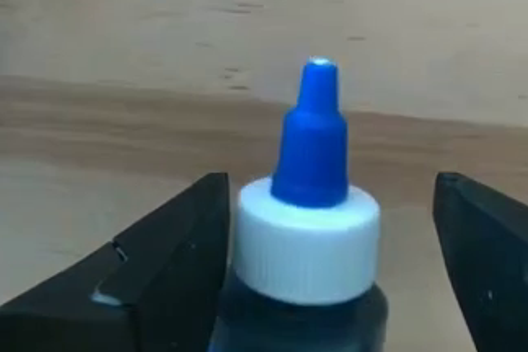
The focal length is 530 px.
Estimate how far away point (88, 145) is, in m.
0.116
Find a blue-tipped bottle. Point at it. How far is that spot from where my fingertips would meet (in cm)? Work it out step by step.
Where the fingertips would meet: pixel (345, 202), depth ≈ 10.9 cm
Blue-tipped bottle: pixel (310, 188), depth ≈ 9.3 cm
Forward = object depth − fingertip depth = 9.3 − 10.9 = -1.6 cm
Right of the fingertips ≈ -0.8 cm
Down from the fingertips ≈ -0.5 cm
Distance = √(forward² + right² + down²) = √((-1.6)² + (-0.8)² + (-0.5)²) = 1.9 cm
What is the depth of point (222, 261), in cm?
9.6
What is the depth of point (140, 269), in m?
0.066
